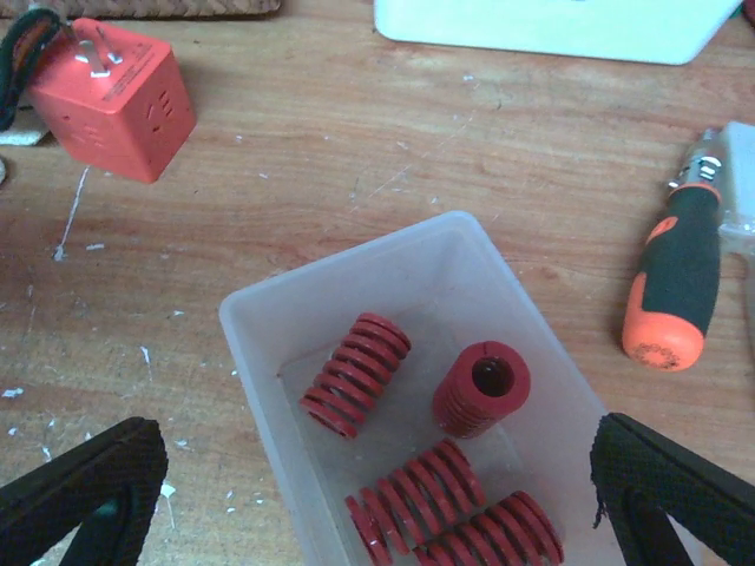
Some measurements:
How much should the end effector move right or left, up or down, and forward or back to get to the red cube located at (111,80)? (Unit: inches) Leave out the unit. Use signs: + is right and up and forward. Answer: -5.6, 2.3, 7.4
Determine if the end effector, advanced 3in along its pointing direction, would still be short of the orange-and-black screwdriver located at (678,283). Answer: Yes
In this wrist-cam shot, is the orange-and-black screwdriver located at (678,283) right of the fingers? Answer: Yes
